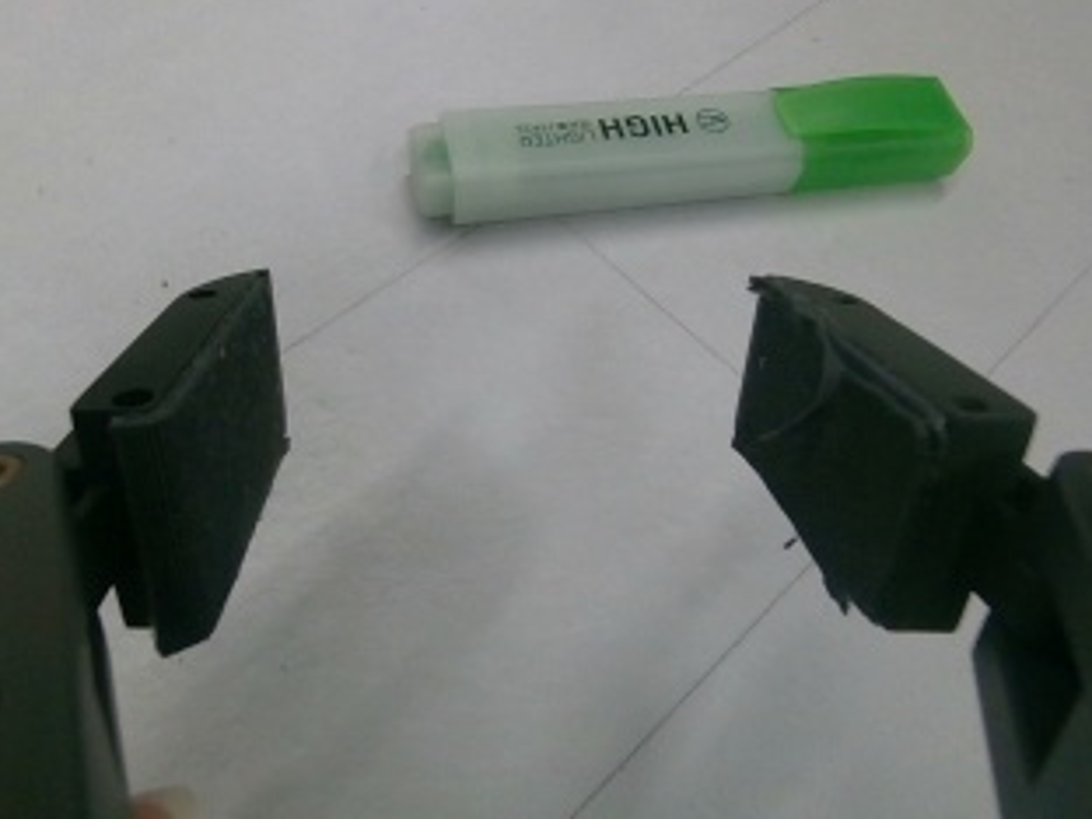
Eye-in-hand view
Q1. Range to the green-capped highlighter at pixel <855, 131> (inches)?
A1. About 6.4 inches from the camera.

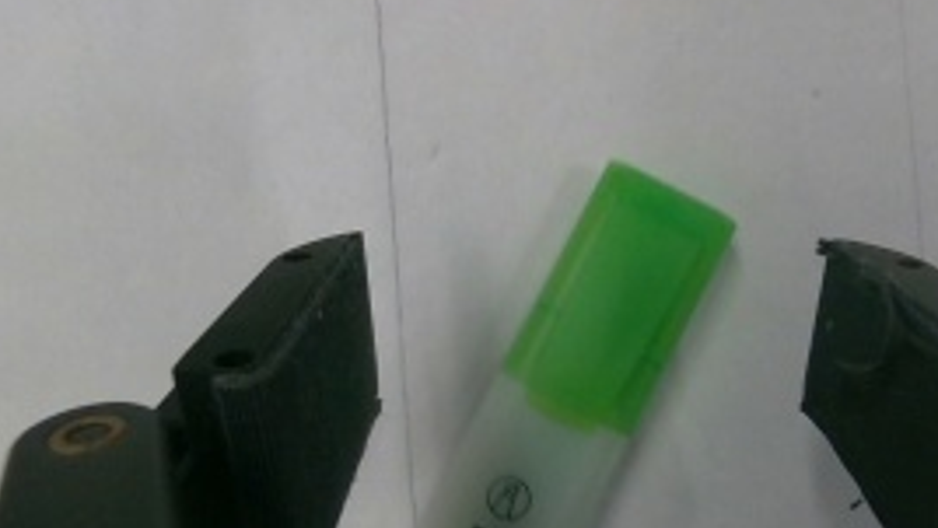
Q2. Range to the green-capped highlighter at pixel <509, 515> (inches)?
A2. About 4.8 inches from the camera.

